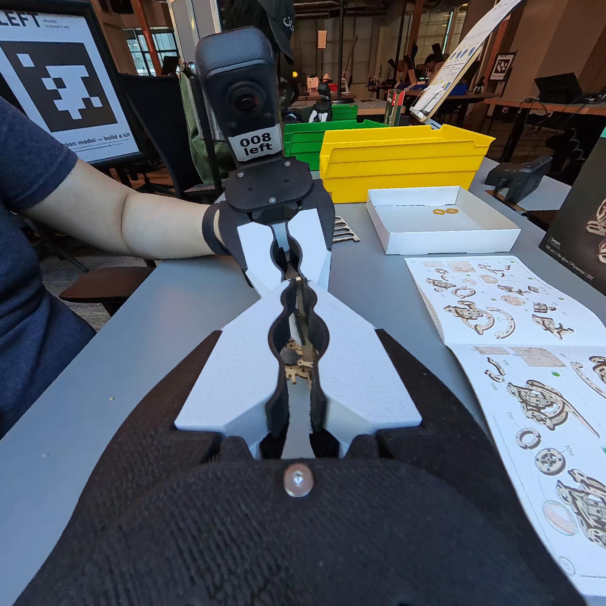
what is distance of the point at (438, 442) to the camera
Reply in plain English. From the lens, the point at (438, 442) is about 6.0 cm away.
In this picture, how far from the camera is the point at (537, 250)? Reply in plain English. Measured from the camera, the point at (537, 250) is 34.9 cm away.
Please tell me the depth of the point at (303, 328) as seen from the camera. Reply in plain English. The scene depth at the point at (303, 328) is 16.1 cm.
Depth reading at the point at (252, 332)? Reply in plain English. The range from the camera to the point at (252, 332) is 9.4 cm.
How far does the point at (413, 246) sit from the point at (252, 332)? Reply in plain English. From the point at (252, 332) to the point at (413, 246) it is 31.9 cm.
How far apart are the point at (590, 46) and the point at (537, 250) in real space, point to point? Reply in plain English. The straight-line distance between the point at (590, 46) and the point at (537, 250) is 721.1 cm.
Find the distance between the point at (413, 246) and the camera. Reply in plain English. The point at (413, 246) has a depth from the camera of 34.9 cm.
Given the point at (590, 46) and the point at (403, 155), return the one closer to the camera. Reply in plain English. Of the two, the point at (590, 46) and the point at (403, 155), the one nearest the camera is the point at (403, 155).
